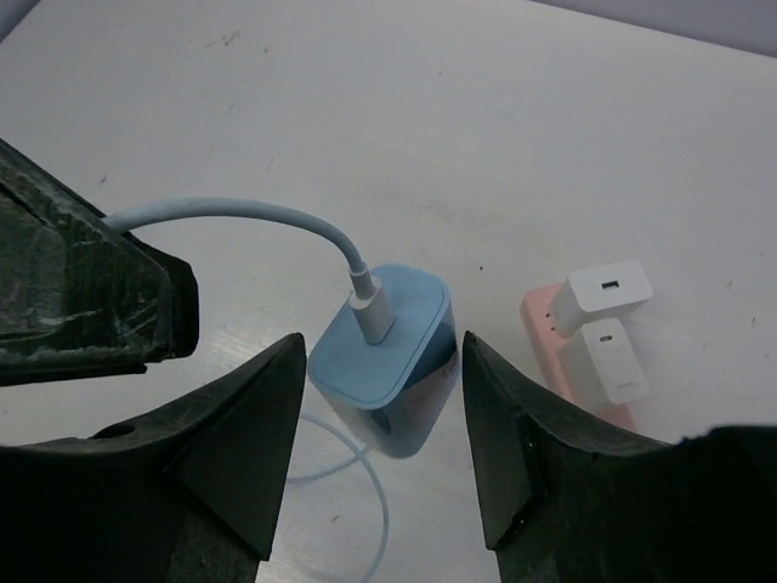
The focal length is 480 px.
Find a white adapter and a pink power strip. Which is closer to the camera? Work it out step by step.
White adapter: at (600, 292), depth ≈ 32.7 cm
Pink power strip: at (536, 306), depth ≈ 38.4 cm
Comparison: 32.7 < 38.4
Closer to the camera: white adapter
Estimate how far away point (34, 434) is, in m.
0.374
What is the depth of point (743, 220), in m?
0.442
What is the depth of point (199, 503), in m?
0.075
